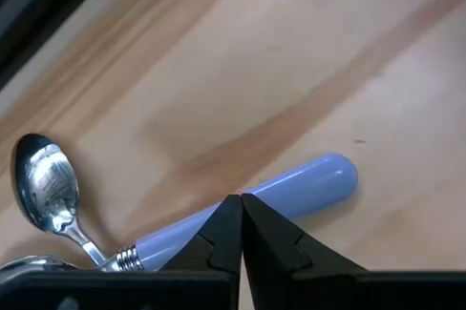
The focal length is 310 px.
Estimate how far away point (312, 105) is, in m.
0.106
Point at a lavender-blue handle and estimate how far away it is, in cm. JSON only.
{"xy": [318, 184], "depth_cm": 10.2}
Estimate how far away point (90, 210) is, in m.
0.119
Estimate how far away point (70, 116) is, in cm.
11.6
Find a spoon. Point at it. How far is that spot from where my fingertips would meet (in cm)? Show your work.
Where the fingertips would meet: at (243, 209), depth: about 11.0 cm
Spoon: at (46, 190), depth: about 11.1 cm
Ahead = object depth - fingertip depth = 11.1 - 11.0 = 0.1 cm
Right of the fingertips: about -7.1 cm
Down from the fingertips: about -0.6 cm
Straight-line distance = sqrt(ahead^2 + right^2 + down^2) = sqrt(0.1^2 + (-7.1)^2 + (-0.6)^2) = 7.1 cm
